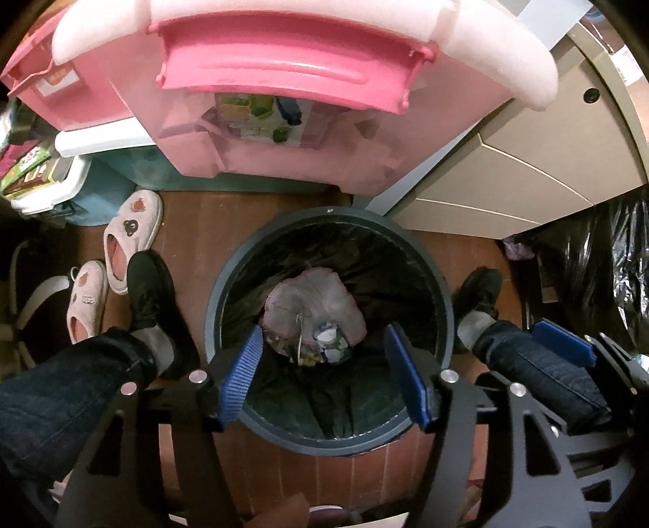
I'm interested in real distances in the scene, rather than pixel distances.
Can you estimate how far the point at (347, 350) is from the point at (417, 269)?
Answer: Approx. 0.251 meters
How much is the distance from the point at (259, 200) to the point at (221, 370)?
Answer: Approx. 0.526 meters
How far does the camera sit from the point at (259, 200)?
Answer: Approx. 0.559 meters
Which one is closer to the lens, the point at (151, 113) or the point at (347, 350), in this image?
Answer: The point at (151, 113)
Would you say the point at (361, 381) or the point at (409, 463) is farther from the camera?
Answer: The point at (409, 463)
